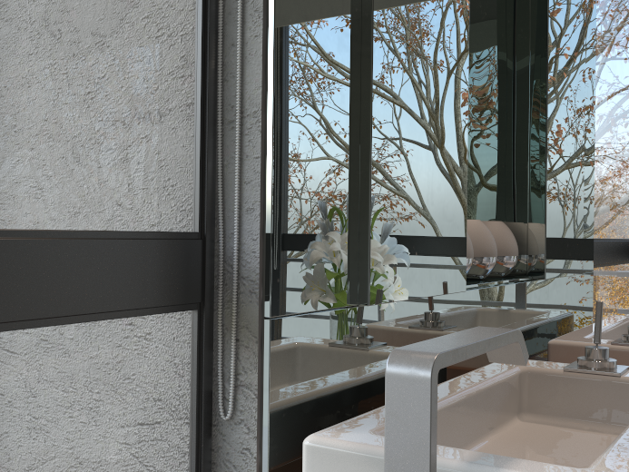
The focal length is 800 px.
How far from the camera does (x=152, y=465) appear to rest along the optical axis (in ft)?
15.5

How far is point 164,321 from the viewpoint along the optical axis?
16.0 feet

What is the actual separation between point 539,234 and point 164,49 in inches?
147

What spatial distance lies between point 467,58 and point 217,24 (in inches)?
25.0

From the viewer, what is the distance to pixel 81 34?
4958 mm

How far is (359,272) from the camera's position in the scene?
1145 millimetres

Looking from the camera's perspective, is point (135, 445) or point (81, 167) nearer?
point (135, 445)

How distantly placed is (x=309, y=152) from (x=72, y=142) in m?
4.54

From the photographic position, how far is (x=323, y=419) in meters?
1.06

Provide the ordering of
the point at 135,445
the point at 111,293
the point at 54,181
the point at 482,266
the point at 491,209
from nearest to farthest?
the point at 111,293 → the point at 482,266 → the point at 491,209 → the point at 135,445 → the point at 54,181

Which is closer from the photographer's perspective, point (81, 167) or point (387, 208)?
point (387, 208)

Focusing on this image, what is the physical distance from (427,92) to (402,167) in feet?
0.53

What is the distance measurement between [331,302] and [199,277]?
20 cm

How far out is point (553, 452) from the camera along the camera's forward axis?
121cm

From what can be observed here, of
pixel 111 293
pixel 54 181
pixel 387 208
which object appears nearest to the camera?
pixel 111 293

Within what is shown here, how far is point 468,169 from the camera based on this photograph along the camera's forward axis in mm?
2049

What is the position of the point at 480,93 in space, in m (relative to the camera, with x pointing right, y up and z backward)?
(0.41, 0.36, -2.03)

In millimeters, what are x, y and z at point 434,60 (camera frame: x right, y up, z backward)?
(195, 288, -1334)

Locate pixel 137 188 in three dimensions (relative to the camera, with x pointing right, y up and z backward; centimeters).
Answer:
(-116, 31, -520)

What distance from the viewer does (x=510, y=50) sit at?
6.56 ft

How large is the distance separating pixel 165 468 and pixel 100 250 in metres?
4.04

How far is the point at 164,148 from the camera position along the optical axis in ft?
17.3

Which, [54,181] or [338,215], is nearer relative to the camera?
[338,215]
